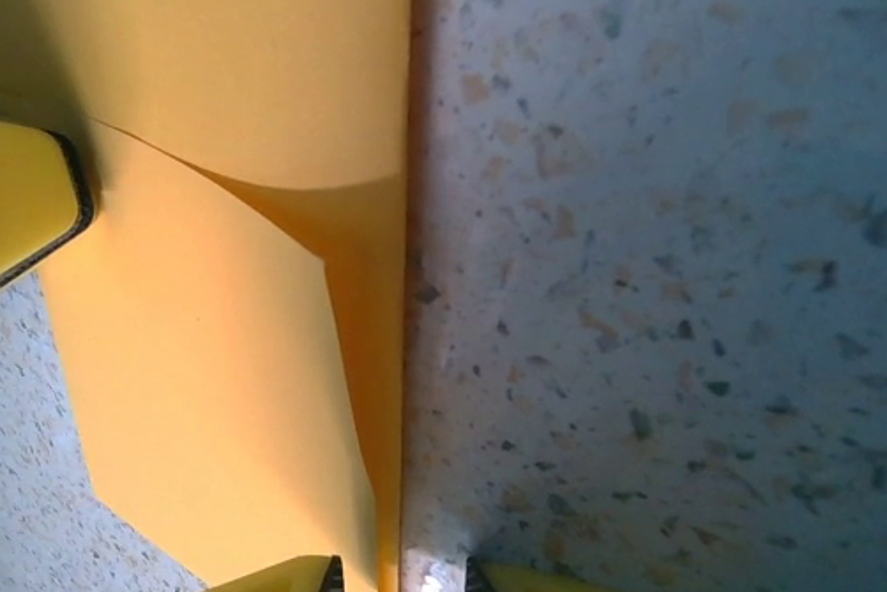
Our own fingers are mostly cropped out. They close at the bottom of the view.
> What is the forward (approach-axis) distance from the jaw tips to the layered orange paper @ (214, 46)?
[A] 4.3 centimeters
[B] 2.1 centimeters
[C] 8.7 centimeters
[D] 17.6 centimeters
B
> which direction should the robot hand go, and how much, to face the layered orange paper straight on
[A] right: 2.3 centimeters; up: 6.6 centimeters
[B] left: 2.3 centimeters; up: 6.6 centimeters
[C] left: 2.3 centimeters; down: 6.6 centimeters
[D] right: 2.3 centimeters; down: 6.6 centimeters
B
